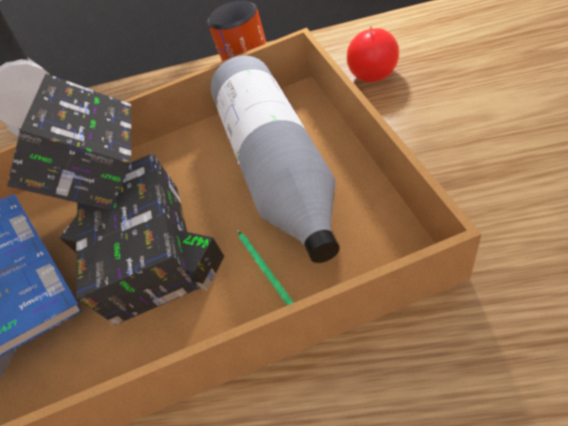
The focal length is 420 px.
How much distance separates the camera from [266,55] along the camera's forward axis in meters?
0.594

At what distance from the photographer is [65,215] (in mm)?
569

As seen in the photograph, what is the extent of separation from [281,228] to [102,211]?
0.660 ft

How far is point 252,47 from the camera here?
0.608 meters

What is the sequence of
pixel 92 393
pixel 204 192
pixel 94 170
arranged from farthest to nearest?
pixel 204 192 > pixel 94 170 > pixel 92 393

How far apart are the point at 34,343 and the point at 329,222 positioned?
1.135 feet

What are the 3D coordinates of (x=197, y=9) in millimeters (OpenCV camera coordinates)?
(-510, -1190, 2446)

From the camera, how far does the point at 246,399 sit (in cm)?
37.0

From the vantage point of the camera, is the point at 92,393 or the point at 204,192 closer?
the point at 92,393

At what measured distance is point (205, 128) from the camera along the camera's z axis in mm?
620

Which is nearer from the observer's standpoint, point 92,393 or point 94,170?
point 92,393

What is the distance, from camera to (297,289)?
42.3 cm

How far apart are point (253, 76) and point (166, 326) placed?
31.5 centimetres

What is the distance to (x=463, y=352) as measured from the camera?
35.5cm

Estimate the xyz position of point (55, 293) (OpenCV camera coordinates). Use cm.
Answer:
(-23.8, 8.4, 43.2)

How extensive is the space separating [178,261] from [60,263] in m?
0.208

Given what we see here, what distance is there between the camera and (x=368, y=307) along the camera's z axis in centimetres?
36.6

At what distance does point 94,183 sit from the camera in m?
0.429

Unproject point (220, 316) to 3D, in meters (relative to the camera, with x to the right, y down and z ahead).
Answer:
(-0.064, 0.105, 0.422)

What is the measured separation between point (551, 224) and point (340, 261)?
207mm

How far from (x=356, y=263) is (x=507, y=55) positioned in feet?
1.265

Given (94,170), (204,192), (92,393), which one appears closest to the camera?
(92,393)

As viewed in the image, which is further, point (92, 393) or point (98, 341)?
point (98, 341)
